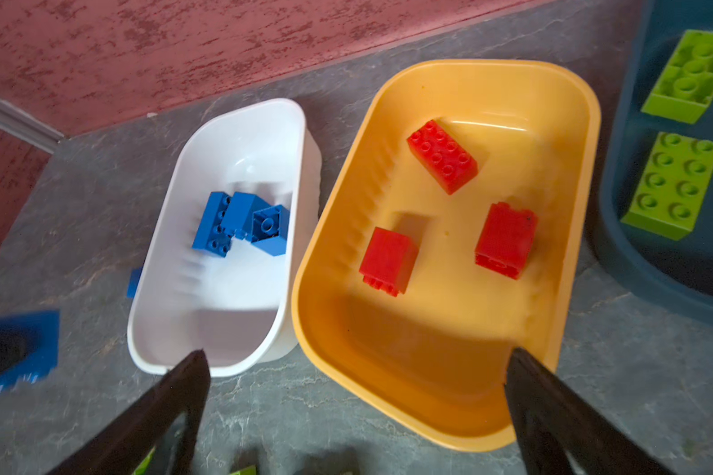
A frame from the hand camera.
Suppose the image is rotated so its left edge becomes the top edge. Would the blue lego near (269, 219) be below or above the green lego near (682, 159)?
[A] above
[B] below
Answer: [A] above
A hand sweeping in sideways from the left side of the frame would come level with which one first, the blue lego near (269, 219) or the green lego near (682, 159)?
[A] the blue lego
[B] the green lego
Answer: [A] the blue lego
